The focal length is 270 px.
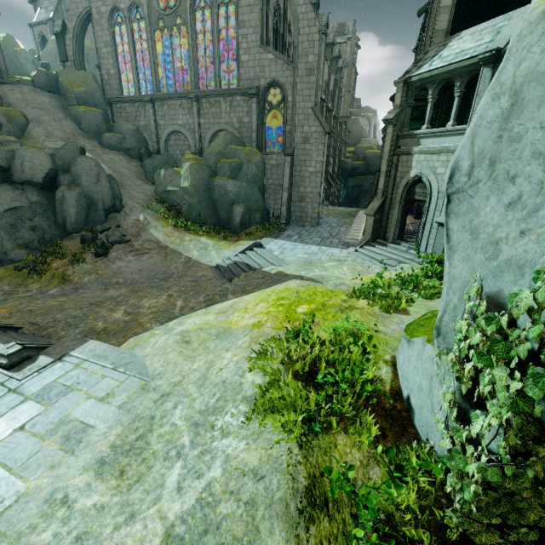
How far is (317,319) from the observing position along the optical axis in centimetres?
731

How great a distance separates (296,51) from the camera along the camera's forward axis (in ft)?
66.9

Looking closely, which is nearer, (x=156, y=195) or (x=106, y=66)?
(x=156, y=195)

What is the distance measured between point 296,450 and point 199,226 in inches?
756

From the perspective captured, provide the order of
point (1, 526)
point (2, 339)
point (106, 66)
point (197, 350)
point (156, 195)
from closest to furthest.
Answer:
point (1, 526) < point (197, 350) < point (2, 339) < point (156, 195) < point (106, 66)

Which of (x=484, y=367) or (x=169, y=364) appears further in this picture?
(x=169, y=364)

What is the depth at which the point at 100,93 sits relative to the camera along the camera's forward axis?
26.0 m

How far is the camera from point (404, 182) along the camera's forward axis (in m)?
15.3

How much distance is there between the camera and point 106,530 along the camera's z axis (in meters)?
3.82

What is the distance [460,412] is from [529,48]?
4.02m

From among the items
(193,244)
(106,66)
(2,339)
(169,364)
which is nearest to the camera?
(169,364)

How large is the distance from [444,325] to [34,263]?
20.1 m

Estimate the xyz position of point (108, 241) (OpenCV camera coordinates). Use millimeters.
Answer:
(-10593, -2009, 17609)

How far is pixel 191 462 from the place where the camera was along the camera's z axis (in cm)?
461

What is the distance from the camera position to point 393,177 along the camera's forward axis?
15.8m

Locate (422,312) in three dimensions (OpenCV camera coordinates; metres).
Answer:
(4.28, 1.15, 7.77)

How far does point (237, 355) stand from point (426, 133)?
47.9ft

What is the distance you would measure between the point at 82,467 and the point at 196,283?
10.2 m

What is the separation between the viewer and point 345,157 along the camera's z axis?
54.2 meters

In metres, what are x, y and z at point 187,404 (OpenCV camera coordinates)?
(-1.76, 2.76, 5.67)

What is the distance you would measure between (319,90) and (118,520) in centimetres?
2507

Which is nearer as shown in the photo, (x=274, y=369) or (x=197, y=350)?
(x=274, y=369)

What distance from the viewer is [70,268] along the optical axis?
15.9 m
